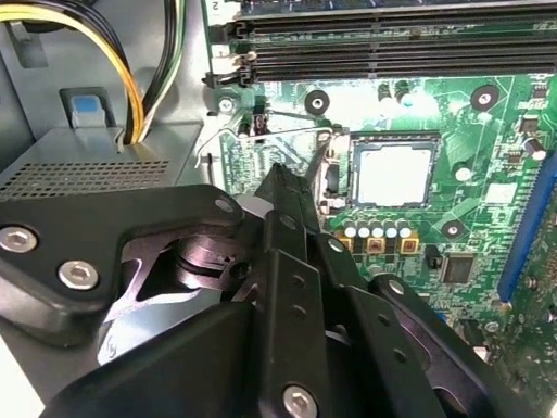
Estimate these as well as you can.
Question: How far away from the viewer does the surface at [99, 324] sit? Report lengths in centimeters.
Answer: The distance from the camera to the surface at [99, 324] comes out to 7.1 cm.

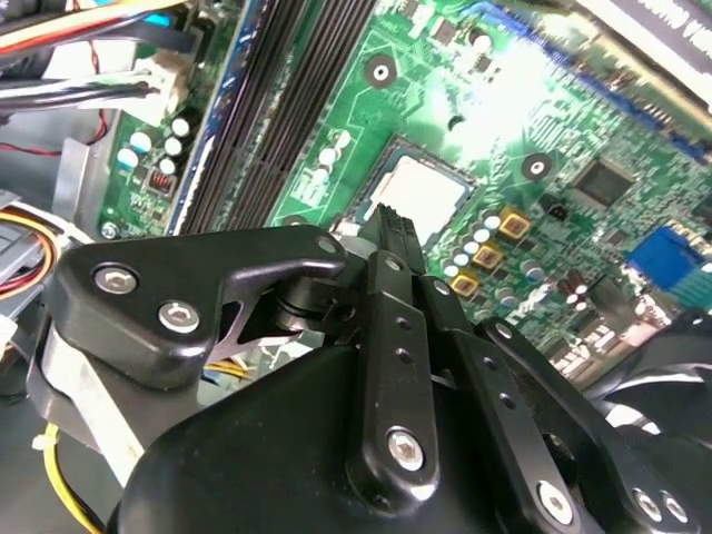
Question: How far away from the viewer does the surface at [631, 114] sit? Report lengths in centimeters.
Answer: The distance from the camera to the surface at [631, 114] comes out to 16.4 cm.

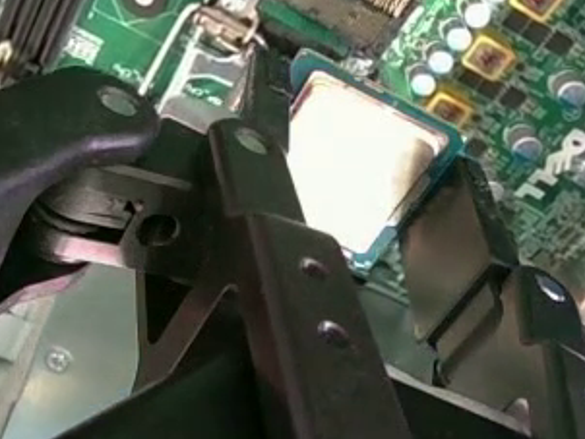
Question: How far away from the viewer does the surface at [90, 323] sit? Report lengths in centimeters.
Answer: The distance from the camera to the surface at [90, 323] comes out to 18.5 cm.

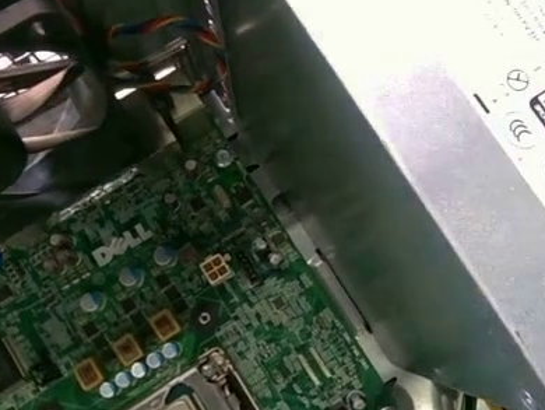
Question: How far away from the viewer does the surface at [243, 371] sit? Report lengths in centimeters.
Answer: The distance from the camera to the surface at [243, 371] comes out to 23.2 cm.

